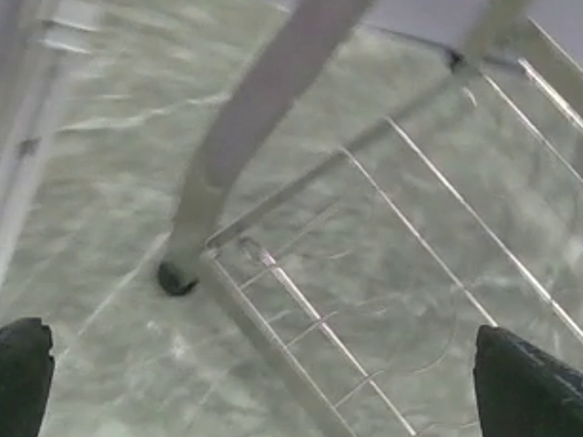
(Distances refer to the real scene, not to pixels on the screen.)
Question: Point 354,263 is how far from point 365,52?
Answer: approx. 158 mm

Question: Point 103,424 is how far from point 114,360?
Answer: approx. 34 mm

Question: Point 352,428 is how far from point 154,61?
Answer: approx. 256 mm

